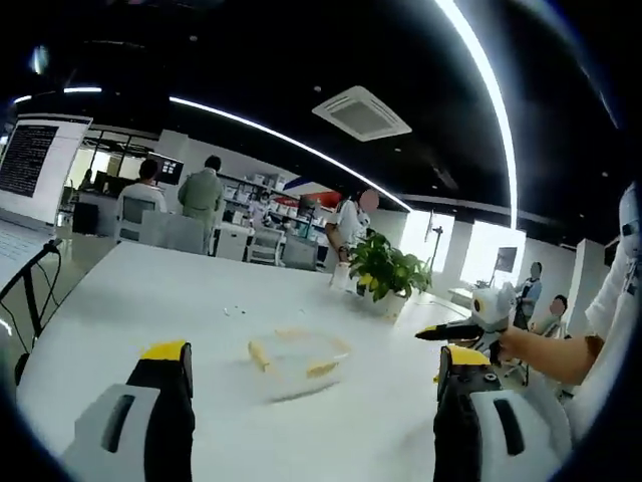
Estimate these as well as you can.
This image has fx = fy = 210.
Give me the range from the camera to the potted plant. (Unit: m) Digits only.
0.82
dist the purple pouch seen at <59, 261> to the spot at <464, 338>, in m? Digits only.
Not found
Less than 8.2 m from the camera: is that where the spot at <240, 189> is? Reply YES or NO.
YES
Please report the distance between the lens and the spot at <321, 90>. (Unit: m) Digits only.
2.25
